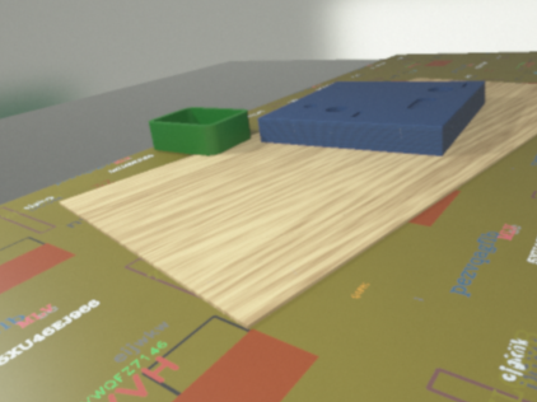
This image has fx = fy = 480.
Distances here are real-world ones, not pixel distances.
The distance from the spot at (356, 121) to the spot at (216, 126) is 148 millimeters.
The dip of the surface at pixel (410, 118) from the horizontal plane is 1 degree.
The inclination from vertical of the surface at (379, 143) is 0 degrees.
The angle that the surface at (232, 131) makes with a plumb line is 0 degrees.
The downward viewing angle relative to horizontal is 23 degrees.
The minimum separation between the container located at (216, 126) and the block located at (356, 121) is 20 millimeters.
